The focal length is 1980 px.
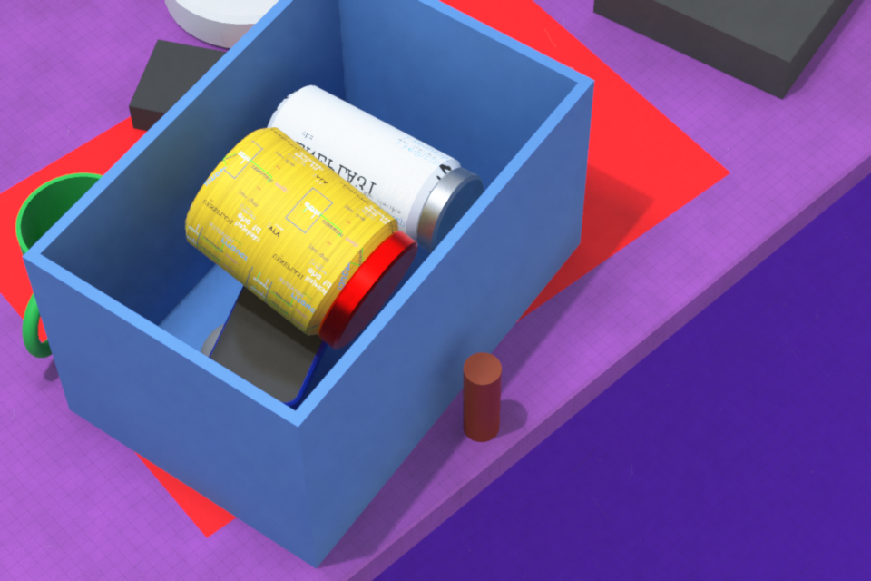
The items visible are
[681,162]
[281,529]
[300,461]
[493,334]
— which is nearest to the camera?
[300,461]

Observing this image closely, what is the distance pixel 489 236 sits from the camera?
1.189 metres

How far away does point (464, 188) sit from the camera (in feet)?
3.999

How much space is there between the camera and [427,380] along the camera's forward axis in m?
1.221

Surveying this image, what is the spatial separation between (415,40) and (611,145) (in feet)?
0.622

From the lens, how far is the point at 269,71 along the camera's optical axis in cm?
127.2

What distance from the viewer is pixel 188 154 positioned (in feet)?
4.052

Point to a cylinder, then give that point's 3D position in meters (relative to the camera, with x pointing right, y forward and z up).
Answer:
(482, 397), at (0.029, 1.220, -0.066)

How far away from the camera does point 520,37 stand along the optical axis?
1.460 meters

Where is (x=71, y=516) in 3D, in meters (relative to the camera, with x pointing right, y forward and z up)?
(-0.228, 1.237, -0.141)

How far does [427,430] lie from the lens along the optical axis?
126.9 centimetres

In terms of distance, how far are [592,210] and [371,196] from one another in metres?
0.205

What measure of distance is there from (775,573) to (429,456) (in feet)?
3.421

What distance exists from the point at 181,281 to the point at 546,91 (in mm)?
276

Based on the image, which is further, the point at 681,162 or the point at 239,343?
the point at 681,162

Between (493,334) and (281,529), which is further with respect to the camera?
(493,334)

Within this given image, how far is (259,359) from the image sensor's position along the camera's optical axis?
1219 mm

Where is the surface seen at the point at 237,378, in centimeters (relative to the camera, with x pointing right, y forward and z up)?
(-10.9, 109.3, -4.8)
